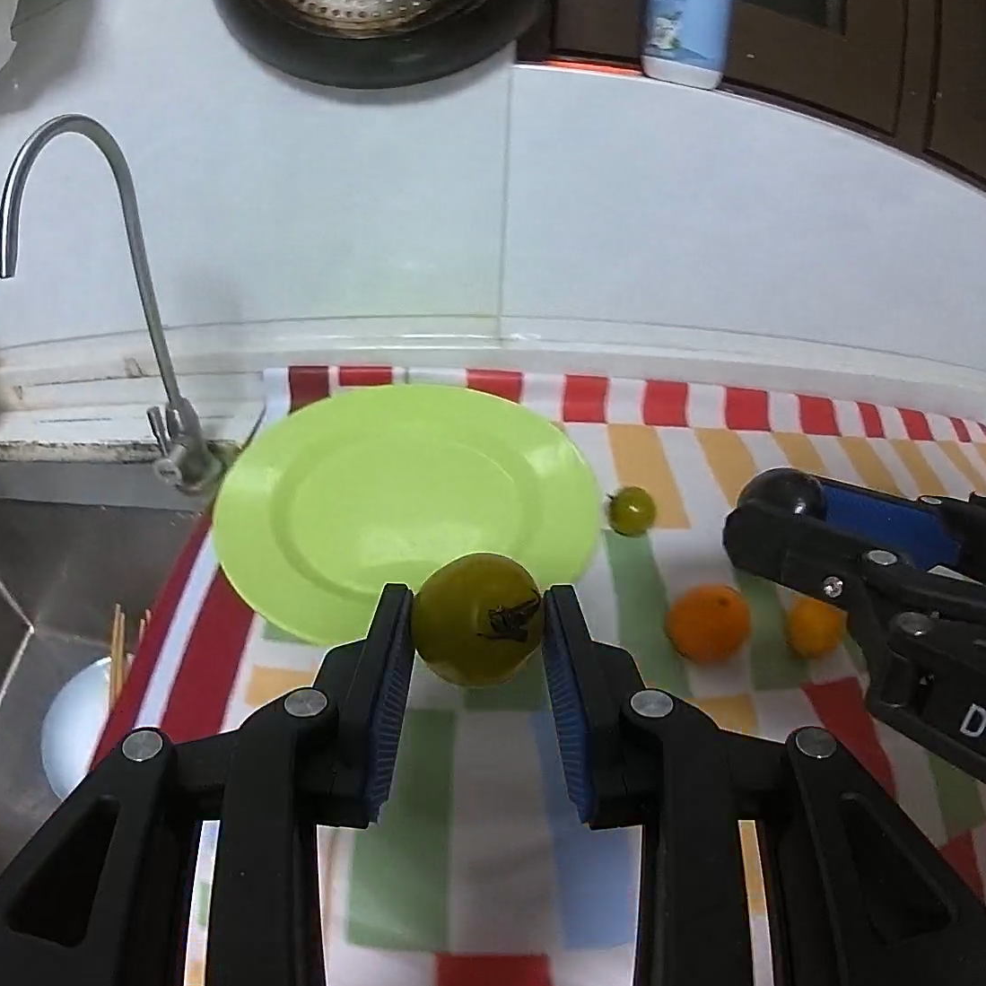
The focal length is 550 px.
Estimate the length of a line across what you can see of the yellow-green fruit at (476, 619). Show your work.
Actual size ≈ 2.9 cm
Edge pixels: (470, 554), (483, 685)
Size in pixels = √((483 - 470)² + (685 - 554)²) = 132 px
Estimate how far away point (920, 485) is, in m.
0.355
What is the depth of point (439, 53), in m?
0.263
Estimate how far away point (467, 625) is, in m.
0.109
